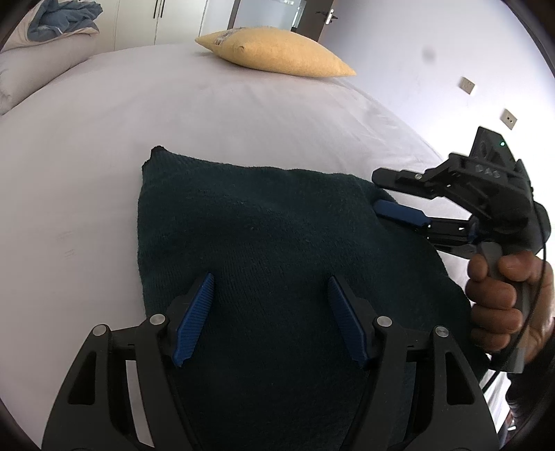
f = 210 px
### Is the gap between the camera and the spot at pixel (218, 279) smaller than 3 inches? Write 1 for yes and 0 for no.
0

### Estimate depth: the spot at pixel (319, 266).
I'd say 5.1 inches.

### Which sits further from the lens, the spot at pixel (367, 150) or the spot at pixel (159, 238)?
The spot at pixel (367, 150), I'd say.

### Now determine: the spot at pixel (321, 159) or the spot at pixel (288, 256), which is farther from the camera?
The spot at pixel (321, 159) is the farther one.

